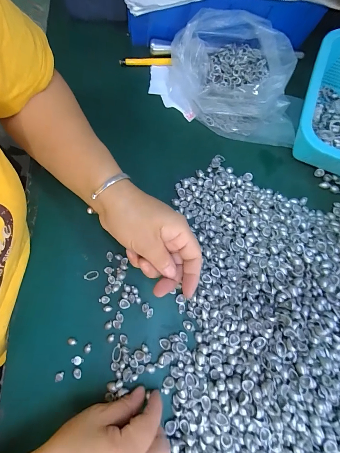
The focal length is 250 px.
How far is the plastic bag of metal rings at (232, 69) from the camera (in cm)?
34.8
